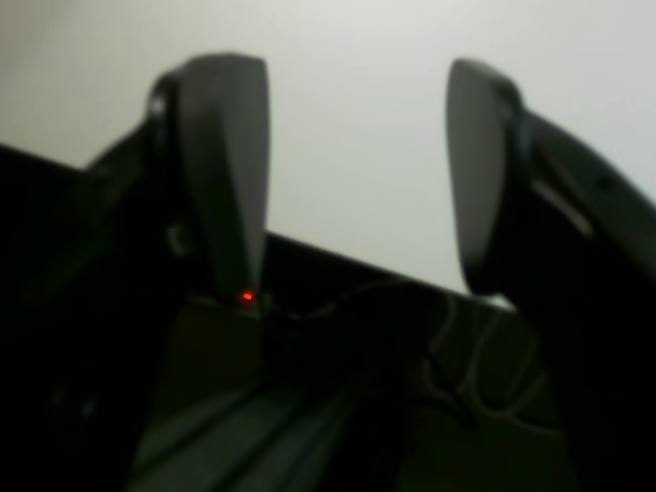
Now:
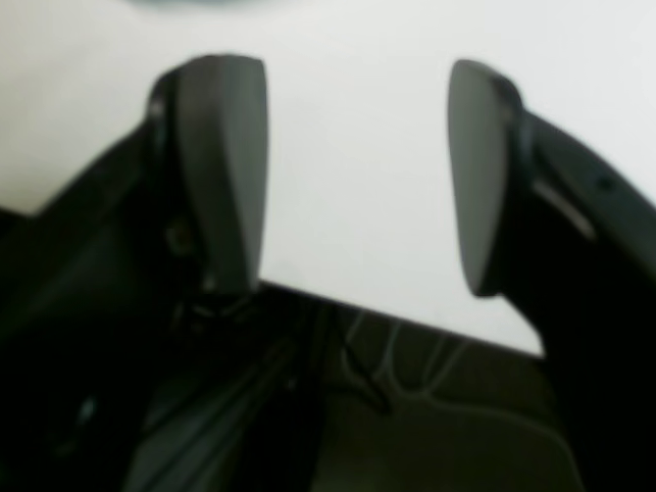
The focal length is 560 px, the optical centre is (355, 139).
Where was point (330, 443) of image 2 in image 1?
[410, 454]
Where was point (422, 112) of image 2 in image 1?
[601, 124]
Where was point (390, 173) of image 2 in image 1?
hidden
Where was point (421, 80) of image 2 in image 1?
[599, 90]
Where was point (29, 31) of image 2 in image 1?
[207, 37]
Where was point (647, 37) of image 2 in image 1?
out of view
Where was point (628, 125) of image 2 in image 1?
out of view
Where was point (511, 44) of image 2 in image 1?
out of view
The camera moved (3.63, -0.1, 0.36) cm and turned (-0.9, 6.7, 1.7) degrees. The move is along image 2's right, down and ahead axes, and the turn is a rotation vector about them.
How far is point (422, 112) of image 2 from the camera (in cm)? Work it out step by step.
In image 1: (601, 124)
Lens distortion: small
Corrected for the turn = (601, 124) rotated by (0.9, -6.7, -1.7) degrees = (526, 110)
Disparity in x = 526 - 422 = 104 px
Pixels from centre = 526 - 355 = 171 px
Depth = (focal length * move right - pixels from centre * move ahead) / disparity = (560 * 3.63 - 171 * 0.36) / 104 = (2032.8 - 61.56) / 104 = 1971.24 / 104 = 19.0 cm
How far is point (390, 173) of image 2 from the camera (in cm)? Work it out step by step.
In image 1: hidden, so can't triangulate
Depth by eye: about 18.7 cm
